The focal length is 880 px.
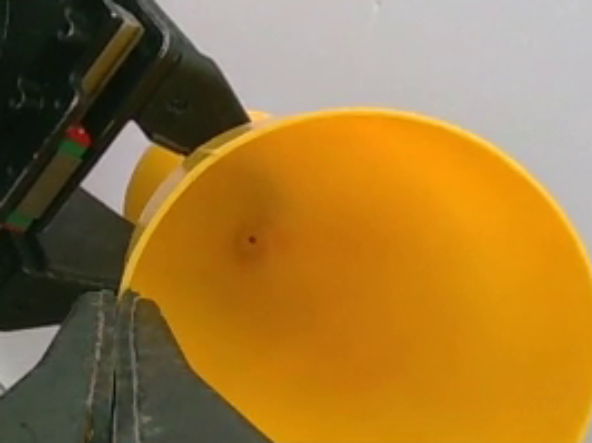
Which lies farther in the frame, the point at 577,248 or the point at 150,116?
the point at 150,116

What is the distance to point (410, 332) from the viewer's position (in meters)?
0.194

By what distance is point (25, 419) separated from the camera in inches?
3.44

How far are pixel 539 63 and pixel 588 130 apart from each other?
0.159ft

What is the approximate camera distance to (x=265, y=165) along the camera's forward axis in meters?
0.207

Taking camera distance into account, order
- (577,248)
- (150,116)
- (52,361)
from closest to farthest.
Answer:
(52,361), (577,248), (150,116)

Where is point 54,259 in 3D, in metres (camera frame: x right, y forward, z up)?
(-0.062, 0.221, -0.010)

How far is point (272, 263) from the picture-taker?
21.2 cm

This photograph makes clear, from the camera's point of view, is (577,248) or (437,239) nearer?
(577,248)

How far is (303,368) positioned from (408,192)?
0.158 feet

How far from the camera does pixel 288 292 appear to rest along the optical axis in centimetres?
21.0

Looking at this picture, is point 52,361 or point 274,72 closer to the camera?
point 52,361

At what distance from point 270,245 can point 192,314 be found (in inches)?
1.00

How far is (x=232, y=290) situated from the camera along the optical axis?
210mm

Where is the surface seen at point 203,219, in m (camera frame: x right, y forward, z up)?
(-0.022, 0.208, 0.001)

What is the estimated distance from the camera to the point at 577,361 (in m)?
0.162

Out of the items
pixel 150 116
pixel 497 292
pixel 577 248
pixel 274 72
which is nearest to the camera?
pixel 577 248

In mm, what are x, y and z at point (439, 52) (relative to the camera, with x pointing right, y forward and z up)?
(88, 574, 107)

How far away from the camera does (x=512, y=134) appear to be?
1.820 ft

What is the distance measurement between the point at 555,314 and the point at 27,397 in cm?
10.4

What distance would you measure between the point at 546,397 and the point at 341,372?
0.158ft

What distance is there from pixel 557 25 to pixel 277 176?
38.2 cm

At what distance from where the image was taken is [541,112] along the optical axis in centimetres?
54.6
